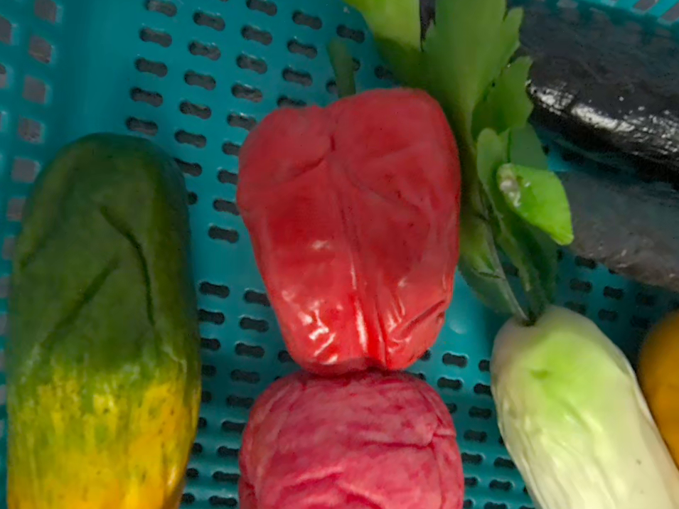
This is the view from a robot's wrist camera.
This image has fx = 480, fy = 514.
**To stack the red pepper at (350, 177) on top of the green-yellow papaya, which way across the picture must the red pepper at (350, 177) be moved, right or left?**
left

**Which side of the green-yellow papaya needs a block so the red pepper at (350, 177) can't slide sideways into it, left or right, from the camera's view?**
right

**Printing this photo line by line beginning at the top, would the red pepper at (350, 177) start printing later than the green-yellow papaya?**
no

